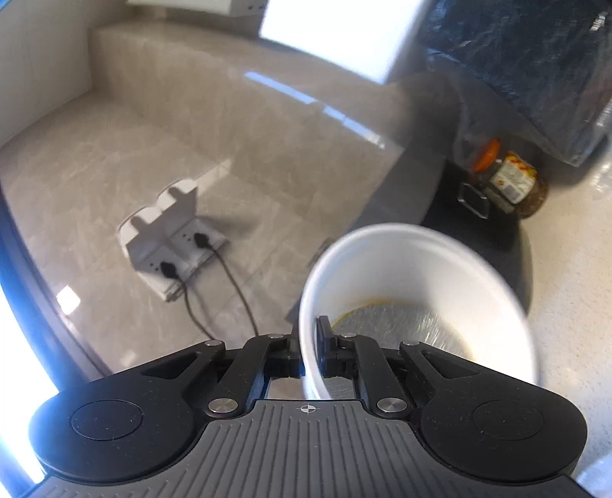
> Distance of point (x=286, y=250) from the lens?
65.5 cm
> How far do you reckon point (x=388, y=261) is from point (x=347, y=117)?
40.9 cm
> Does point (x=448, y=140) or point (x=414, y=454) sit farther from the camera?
point (x=448, y=140)
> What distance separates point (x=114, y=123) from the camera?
74.0 cm
